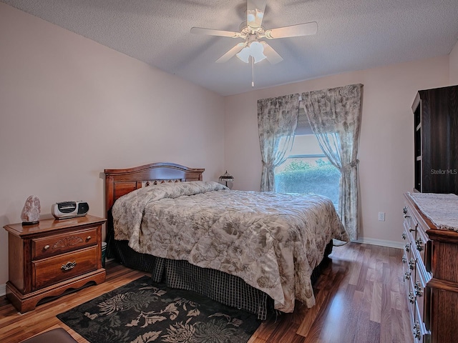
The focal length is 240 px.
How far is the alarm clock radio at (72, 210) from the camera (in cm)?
229.9
